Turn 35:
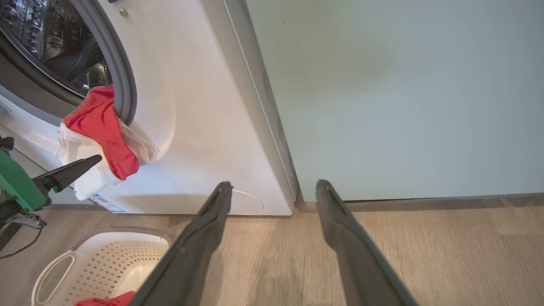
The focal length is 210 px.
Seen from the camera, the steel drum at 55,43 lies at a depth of 17.3in.
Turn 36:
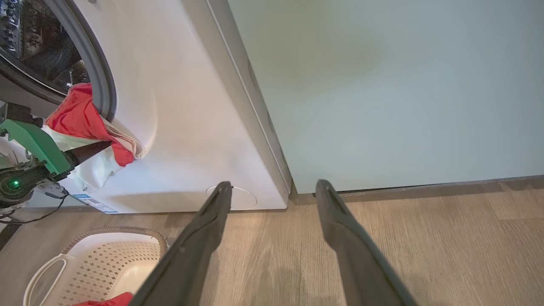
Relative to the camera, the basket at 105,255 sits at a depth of 18.3in.
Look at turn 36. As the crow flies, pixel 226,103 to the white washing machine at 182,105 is 2.3in.
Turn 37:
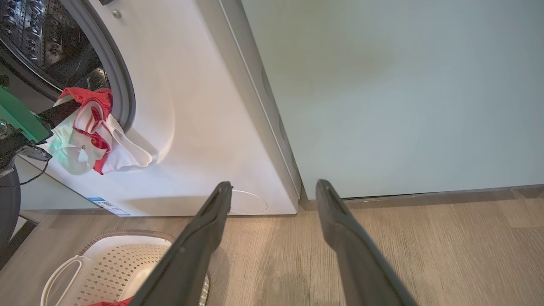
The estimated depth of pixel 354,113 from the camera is 9.8in.
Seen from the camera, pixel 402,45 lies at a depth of 7.3in.
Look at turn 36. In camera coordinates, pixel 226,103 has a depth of 10.0in.
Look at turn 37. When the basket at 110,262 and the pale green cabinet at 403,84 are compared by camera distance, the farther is the basket.
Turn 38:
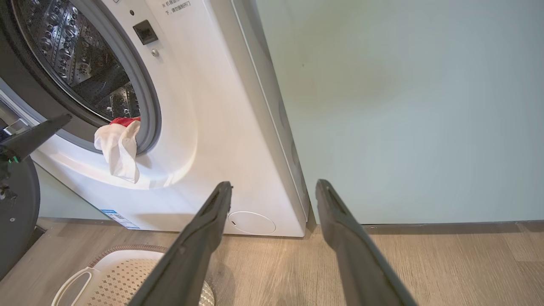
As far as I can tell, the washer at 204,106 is 10.2in from the camera.
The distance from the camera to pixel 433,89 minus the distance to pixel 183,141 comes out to -5.3in.
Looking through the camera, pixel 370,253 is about 2.6in away.
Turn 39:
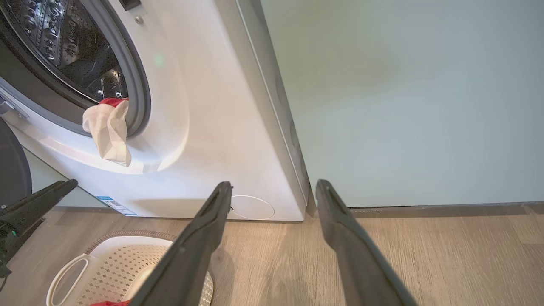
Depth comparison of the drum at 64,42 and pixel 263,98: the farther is the drum at 64,42.
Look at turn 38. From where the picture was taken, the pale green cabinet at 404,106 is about 8.7in away.
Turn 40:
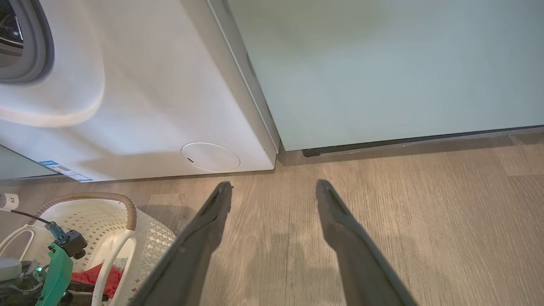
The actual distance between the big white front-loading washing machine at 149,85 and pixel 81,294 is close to 14.9in.
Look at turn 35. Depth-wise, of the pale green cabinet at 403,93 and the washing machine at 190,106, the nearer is the pale green cabinet.
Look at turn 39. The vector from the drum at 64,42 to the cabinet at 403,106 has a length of 27.4in.
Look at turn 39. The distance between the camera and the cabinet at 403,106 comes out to 8.9in.
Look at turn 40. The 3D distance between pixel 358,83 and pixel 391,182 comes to 9.0in.
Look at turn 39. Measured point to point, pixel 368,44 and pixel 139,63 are 10.7in apart.
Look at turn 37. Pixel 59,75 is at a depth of 17.3in.
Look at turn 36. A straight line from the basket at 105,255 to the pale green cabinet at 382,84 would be 25.4in long.
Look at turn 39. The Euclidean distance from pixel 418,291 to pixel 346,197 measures 8.0in.
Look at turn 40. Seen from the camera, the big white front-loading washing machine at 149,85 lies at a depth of 9.8in.
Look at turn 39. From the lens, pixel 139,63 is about 10.2in away.
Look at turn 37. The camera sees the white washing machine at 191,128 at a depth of 11.7in.
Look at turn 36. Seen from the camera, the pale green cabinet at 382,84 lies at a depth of 8.6in.
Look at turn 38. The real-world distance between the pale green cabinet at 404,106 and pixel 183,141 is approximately 12.3in.
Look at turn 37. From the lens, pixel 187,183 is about 16.8in away.
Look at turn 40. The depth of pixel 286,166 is 17.5in.
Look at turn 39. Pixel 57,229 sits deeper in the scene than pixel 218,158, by 15.6in.
